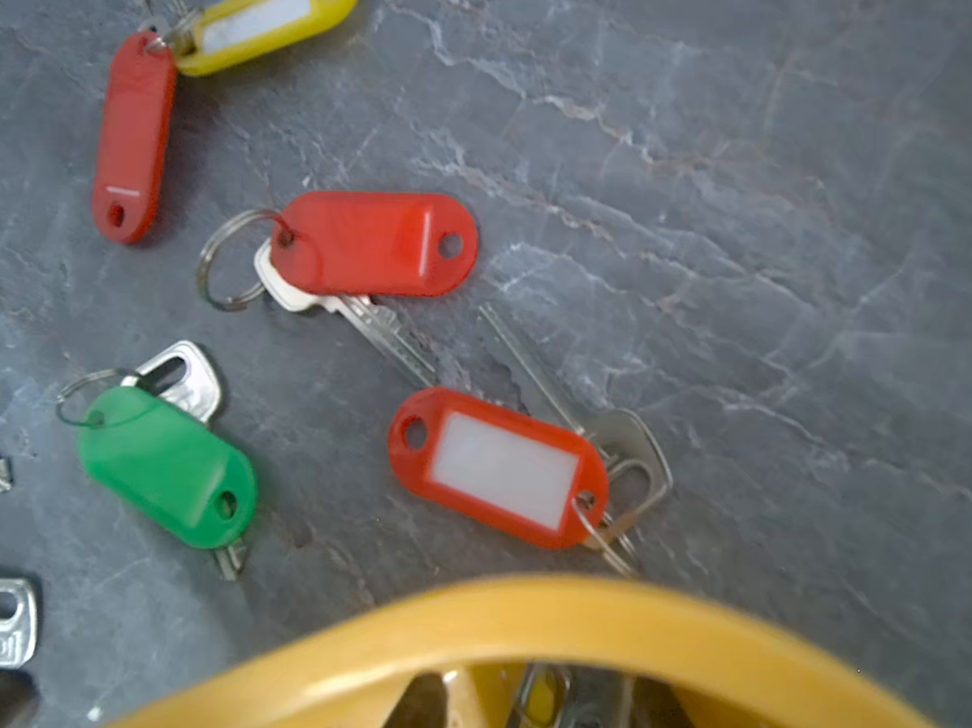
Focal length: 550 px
**Question:** Report the horizontal and vertical correction that brings the gripper in line with the yellow tag @ (295,6).
**Answer:** Move 6 centimeters left and 10 centimeters up to align with the yellow tag @ (295,6).

**Question:** Estimate how much forward motion is left before the fingertips come level with the yellow tag @ (295,6).
**Answer:** About 9 centimeters.

**Question:** tool tip to the labelled red tag @ (143,75), in tool frame
**Answer:** Roughly 10 centimeters left, 9 centimeters up and 9 centimeters forward.

**Question:** The red-tagged key @ (484,460) sits on which side of the fingers, left or right?
**Answer:** The red-tagged key @ (484,460)? left.

**Question:** What is the depth gap between the gripper fingertips and the red-tagged key @ (484,460), along the approach direction only?
**Answer:** About 3 centimeters, forward only.

**Question:** Please tell me if, in the camera image, the end effector must shift up or down to be aimed at the red-tagged key @ (484,460).
**Answer:** Up, in the camera frame.

